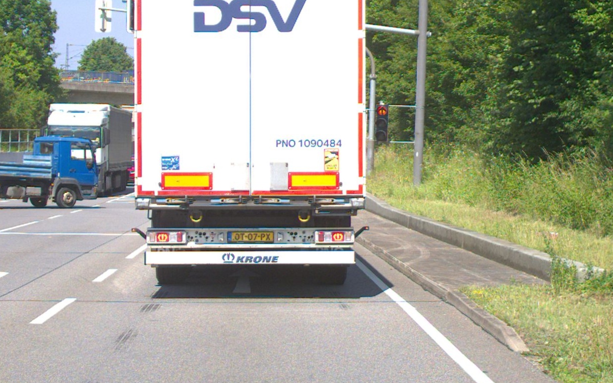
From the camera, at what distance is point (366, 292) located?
20.5 metres

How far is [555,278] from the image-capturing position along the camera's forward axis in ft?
69.8

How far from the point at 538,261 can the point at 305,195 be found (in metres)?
4.97

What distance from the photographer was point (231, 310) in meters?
17.7

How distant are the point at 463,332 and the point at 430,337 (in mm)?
618

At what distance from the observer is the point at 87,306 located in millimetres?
18233

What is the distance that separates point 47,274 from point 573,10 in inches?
724

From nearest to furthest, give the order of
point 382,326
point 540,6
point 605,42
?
point 382,326, point 605,42, point 540,6

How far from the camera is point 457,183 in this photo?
160ft

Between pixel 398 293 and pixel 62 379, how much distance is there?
28.4 feet

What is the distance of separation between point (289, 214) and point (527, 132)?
17.4 meters

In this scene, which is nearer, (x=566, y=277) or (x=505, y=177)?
(x=566, y=277)

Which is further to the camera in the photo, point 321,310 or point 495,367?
point 321,310

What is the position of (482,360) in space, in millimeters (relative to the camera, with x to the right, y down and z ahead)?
(1360, 1303, 13338)

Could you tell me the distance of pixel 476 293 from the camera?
18532mm

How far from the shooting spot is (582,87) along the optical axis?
1447 inches

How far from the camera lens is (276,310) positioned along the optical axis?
17.9 metres

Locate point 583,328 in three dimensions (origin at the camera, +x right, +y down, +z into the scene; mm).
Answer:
(2406, 1181, 14935)

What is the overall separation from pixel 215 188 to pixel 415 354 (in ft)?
18.2

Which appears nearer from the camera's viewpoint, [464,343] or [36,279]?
[464,343]

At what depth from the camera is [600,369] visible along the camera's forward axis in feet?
40.8

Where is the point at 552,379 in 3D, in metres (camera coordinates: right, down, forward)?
(1.72, 1.31, 12.07)

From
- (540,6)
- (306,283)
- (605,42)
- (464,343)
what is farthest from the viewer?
(540,6)
